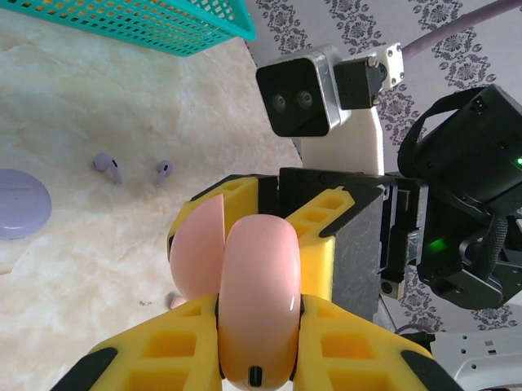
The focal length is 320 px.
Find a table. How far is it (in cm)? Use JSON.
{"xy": [98, 269], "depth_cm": 25.9}
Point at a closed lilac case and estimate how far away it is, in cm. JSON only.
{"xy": [20, 204], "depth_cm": 21.2}
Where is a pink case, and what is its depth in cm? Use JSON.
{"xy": [259, 301], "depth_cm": 7.2}
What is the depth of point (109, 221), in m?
0.283
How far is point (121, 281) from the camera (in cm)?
27.1
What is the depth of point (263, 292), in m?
0.072
